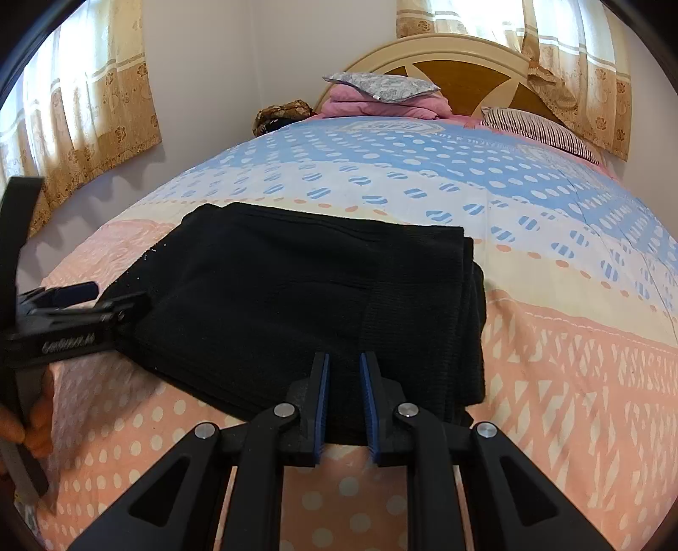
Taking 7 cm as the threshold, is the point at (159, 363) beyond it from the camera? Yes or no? Yes
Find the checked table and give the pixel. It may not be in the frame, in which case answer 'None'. None
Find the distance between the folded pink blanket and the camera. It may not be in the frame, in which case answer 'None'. 88.6 cm
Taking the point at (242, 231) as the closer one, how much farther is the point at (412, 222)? 4.9 cm
